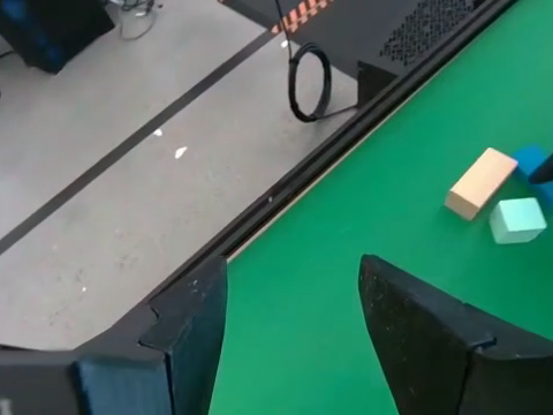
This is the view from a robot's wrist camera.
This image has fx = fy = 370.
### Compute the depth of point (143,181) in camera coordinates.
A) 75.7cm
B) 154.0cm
B)

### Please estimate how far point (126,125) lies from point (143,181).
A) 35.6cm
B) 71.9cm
A)

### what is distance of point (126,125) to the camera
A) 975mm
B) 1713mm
B)

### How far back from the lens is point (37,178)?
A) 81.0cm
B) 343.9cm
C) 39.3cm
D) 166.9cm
D)

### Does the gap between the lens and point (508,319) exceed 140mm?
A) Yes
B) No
A)

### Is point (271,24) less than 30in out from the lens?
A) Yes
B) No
B)

